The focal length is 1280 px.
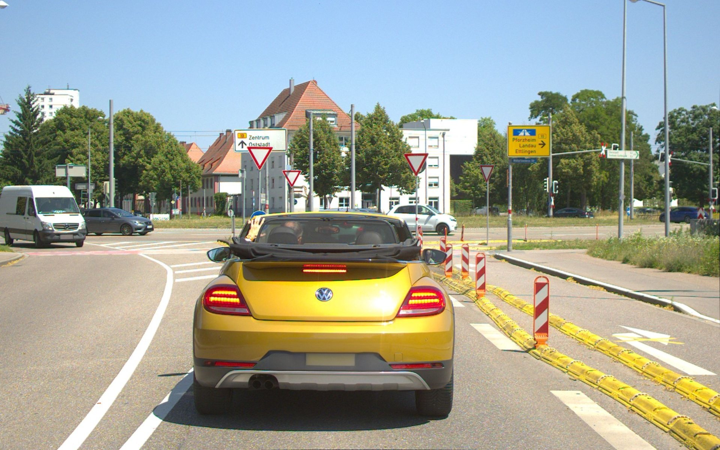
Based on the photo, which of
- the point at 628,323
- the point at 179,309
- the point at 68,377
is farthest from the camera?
the point at 179,309

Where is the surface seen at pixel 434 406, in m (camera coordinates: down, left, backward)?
(1.21, -0.50, -8.41)

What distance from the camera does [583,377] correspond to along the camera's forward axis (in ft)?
36.8

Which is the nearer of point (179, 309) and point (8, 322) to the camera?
point (8, 322)

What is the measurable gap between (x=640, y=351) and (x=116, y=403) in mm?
5336

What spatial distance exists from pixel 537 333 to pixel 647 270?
15.1 meters

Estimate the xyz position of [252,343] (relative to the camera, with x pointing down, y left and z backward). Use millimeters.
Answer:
(764, 654, -8031)

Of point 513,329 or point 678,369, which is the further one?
point 513,329

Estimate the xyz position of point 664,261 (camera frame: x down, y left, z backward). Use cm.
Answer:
(95, -707, -2962)

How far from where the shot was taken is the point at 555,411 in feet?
31.1

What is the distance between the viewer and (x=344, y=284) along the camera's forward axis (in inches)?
327

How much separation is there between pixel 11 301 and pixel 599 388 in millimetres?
12770

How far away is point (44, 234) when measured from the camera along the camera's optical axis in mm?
53467

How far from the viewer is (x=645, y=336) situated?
49.6 ft

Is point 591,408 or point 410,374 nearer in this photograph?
point 410,374

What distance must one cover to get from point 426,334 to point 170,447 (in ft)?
5.74

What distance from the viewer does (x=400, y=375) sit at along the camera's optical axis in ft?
26.4

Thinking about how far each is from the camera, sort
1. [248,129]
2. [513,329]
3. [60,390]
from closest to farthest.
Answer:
[60,390] < [513,329] < [248,129]

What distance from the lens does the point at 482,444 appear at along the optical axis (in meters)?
8.14

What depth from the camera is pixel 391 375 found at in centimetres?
804

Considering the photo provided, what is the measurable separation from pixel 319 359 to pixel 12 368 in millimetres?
5066

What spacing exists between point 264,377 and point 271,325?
32 centimetres

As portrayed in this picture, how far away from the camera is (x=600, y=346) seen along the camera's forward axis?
45.2ft
